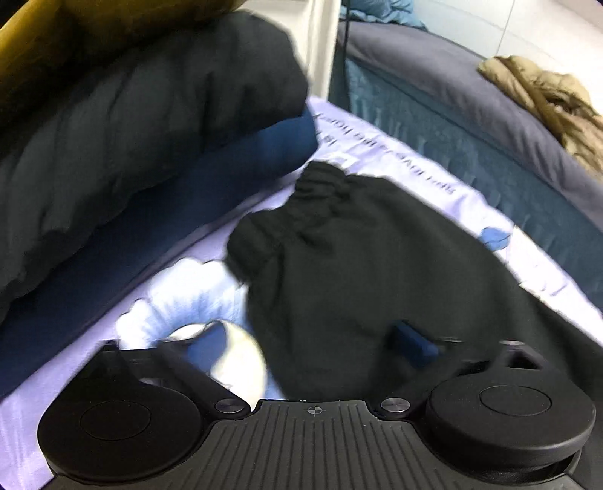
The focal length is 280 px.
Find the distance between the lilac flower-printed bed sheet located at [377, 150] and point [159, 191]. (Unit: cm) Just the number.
19.6
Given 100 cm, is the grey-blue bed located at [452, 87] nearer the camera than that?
yes
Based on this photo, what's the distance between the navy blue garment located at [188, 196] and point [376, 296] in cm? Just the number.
11.3
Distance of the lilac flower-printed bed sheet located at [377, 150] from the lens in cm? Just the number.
24.7
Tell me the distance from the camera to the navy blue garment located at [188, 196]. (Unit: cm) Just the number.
13.7
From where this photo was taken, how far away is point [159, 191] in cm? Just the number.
12.3
